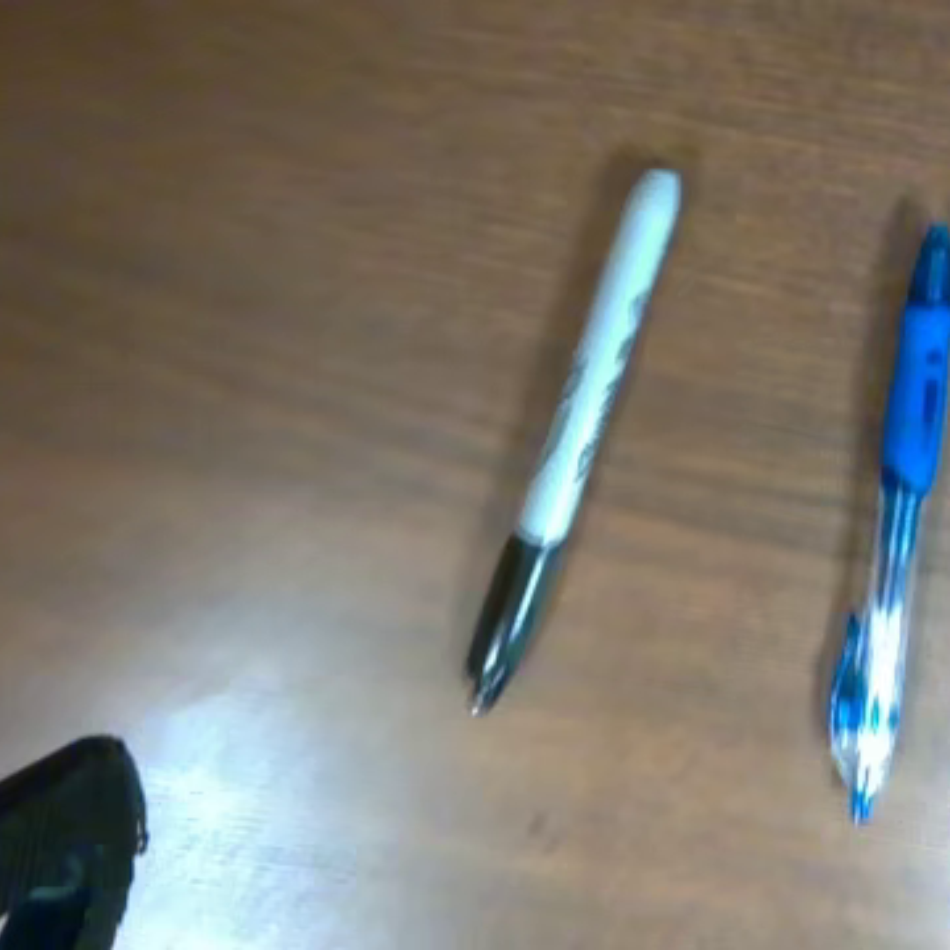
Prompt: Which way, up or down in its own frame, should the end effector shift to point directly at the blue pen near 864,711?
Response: down

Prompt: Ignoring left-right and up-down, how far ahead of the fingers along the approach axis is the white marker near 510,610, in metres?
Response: 0.106 m

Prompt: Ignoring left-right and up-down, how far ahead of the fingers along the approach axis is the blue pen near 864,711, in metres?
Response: 0.092 m

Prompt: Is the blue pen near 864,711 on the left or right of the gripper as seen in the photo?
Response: right

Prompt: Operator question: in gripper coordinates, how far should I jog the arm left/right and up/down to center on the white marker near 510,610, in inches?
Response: left 0.6 in, down 2.0 in

